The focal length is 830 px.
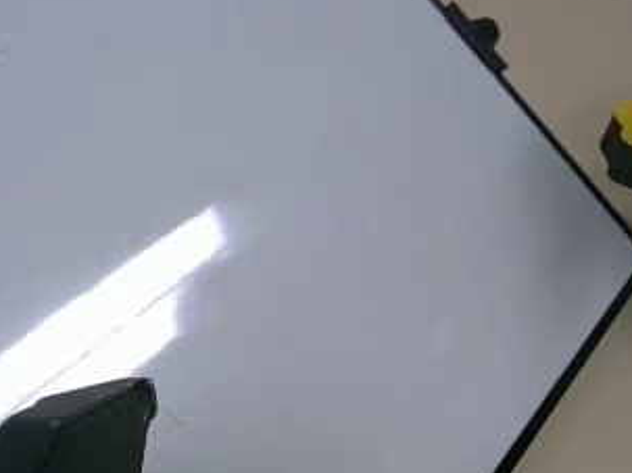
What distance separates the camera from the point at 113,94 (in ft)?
0.753

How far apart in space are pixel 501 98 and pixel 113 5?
14.9 centimetres

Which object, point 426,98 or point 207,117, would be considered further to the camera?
point 426,98

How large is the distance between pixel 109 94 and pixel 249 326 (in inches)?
2.88

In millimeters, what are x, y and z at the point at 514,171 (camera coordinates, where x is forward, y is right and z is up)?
(300, 72, 23)

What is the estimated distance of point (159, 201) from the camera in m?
0.219

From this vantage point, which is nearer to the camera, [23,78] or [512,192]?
[23,78]

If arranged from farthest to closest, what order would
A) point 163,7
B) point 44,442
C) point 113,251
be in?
point 163,7
point 113,251
point 44,442

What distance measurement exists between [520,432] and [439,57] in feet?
0.476

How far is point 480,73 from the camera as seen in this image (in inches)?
12.63

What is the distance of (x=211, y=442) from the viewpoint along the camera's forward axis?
0.191 metres

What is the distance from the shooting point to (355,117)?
27.3 cm

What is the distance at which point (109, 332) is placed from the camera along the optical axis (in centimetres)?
19.3

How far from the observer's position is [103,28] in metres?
0.239

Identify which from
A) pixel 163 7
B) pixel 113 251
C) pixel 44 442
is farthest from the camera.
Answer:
pixel 163 7

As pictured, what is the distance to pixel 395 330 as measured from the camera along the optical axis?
235 mm

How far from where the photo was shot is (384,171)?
0.875 feet

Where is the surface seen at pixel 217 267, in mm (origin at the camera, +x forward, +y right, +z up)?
(217, -25, -9)

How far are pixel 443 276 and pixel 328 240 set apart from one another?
1.59 inches

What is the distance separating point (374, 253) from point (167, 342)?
0.074 meters

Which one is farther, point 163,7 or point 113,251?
point 163,7

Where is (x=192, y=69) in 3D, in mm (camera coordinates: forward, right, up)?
(247, -35, 47)
